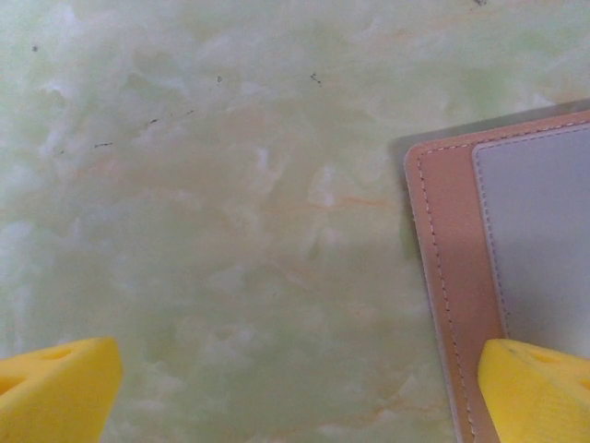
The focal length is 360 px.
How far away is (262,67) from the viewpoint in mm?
109

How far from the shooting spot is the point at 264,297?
103 mm

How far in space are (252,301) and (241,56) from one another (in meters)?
0.07

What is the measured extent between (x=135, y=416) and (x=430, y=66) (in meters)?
0.13

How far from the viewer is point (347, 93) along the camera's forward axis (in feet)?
0.35

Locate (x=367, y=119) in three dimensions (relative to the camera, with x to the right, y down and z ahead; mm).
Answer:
(21, -30, 105)

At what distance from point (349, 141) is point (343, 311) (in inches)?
1.90

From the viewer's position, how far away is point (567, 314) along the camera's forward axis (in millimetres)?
95

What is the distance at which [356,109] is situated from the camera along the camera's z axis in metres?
0.11

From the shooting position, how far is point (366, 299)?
101mm

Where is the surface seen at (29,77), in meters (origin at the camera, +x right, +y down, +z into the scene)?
(-0.084, -0.045, 0.114)

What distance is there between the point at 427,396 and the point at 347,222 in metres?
0.05

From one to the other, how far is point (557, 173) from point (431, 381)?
6.7 cm

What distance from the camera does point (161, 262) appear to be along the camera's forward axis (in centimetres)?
10.6

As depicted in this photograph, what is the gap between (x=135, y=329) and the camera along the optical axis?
104 millimetres

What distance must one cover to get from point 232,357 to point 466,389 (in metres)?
0.06

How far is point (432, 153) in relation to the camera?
10.3 cm

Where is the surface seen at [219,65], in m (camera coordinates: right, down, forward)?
(-0.023, -0.048, 0.110)
